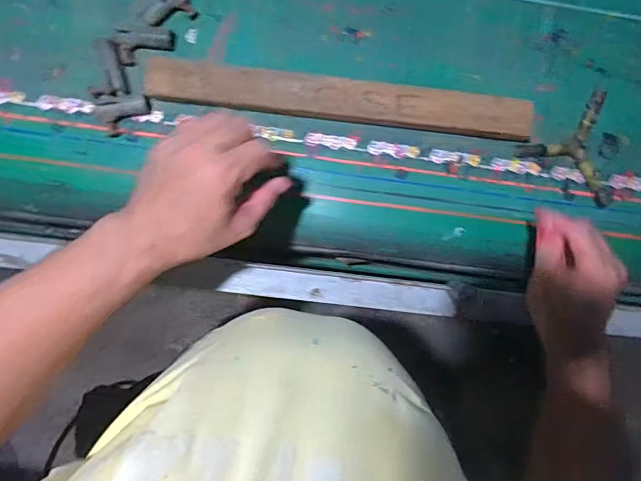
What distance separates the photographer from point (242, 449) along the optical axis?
0.27 meters

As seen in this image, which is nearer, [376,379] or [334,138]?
[376,379]

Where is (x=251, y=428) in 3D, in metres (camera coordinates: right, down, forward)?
(-0.042, 0.116, 0.281)

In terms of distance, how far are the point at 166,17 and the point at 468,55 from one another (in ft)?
1.18

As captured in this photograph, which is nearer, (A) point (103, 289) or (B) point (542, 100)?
(A) point (103, 289)

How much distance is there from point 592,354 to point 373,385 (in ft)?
0.72

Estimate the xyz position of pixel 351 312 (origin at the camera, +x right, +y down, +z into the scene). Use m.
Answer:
(0.039, 0.088, 0.542)

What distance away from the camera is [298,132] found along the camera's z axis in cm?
53.1

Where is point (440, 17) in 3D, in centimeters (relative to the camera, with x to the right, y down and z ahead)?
(14.5, -26.9, 52.6)

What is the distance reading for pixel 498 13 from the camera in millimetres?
529

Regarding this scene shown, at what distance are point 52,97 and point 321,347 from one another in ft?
1.40

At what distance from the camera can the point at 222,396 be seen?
30.6 cm

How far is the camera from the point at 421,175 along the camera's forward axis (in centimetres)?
53.4

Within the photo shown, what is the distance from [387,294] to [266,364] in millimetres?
233

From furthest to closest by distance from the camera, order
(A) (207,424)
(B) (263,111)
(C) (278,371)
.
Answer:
(B) (263,111) > (C) (278,371) > (A) (207,424)

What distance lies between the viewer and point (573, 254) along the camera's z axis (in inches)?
15.06

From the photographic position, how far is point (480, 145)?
524 mm

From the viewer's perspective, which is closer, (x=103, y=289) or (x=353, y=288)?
(x=103, y=289)

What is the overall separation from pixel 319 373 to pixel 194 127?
0.22m

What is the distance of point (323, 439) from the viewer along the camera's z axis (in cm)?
28.3

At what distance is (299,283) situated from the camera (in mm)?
538

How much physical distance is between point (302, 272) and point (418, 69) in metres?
0.29

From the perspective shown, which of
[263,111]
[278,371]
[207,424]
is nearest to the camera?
[207,424]
